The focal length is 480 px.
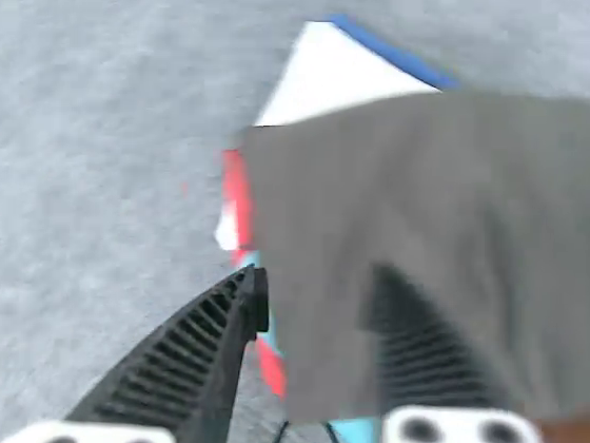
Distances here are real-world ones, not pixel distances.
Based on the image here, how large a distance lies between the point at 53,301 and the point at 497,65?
320 mm

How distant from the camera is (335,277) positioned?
8.40 inches

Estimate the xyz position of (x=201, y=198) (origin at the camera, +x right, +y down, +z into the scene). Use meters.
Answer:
(-0.060, -0.015, 0.308)

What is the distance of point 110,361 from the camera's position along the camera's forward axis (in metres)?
0.311

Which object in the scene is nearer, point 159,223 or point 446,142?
point 446,142

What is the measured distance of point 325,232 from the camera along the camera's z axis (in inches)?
8.55

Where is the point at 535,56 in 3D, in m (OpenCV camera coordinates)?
(0.151, -0.103, 0.297)

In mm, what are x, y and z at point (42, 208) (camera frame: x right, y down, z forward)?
(-164, -9, 314)

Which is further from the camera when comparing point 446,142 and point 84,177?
point 84,177

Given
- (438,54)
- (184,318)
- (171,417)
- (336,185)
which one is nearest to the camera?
(171,417)

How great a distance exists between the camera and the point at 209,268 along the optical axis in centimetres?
30.7

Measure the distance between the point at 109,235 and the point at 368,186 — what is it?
0.179 meters

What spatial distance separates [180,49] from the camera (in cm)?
31.0

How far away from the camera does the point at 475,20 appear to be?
0.980 ft

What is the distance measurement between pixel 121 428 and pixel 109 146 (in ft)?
0.875

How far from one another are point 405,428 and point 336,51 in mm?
247

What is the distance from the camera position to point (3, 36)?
0.318 meters

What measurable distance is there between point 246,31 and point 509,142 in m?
0.176

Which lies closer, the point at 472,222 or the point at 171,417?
the point at 171,417

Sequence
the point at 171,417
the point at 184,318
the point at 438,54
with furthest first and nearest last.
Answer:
the point at 438,54
the point at 184,318
the point at 171,417

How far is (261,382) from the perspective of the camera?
304 millimetres

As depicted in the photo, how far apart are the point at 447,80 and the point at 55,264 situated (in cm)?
27.7

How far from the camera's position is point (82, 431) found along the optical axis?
0.075 meters
